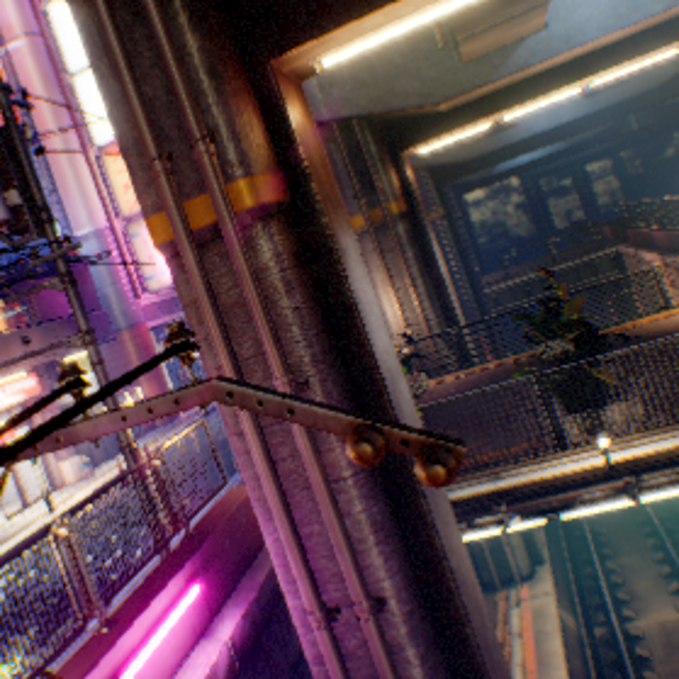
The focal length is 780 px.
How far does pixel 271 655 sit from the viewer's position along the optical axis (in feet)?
34.1

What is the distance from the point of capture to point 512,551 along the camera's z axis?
905 inches

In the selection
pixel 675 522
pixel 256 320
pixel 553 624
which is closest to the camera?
pixel 256 320

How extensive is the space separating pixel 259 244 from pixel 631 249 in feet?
107

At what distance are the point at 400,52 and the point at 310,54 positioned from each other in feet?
40.6

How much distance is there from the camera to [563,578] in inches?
971

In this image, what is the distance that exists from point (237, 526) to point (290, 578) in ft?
8.67

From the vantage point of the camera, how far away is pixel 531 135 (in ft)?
136

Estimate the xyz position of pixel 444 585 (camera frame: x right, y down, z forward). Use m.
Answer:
(1.15, 2.88, 9.56)

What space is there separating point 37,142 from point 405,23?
88.9 feet

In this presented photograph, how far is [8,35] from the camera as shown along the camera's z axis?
31.8 m

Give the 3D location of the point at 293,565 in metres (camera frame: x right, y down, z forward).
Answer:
(-0.56, 2.47, 8.63)

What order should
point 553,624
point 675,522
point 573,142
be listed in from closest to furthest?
1. point 553,624
2. point 675,522
3. point 573,142

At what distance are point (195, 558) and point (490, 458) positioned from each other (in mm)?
5215

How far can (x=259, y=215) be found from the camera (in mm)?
8452

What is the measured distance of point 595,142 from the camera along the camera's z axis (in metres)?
67.0

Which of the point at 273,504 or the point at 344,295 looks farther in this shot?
the point at 344,295

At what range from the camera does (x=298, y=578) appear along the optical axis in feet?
28.3

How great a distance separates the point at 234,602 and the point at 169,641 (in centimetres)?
139

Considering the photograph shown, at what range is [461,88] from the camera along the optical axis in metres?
20.7

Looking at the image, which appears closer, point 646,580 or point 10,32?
point 646,580

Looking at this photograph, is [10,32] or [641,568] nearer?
[641,568]

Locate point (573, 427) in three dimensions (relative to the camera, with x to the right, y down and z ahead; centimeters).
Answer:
(337, 129, 1233)
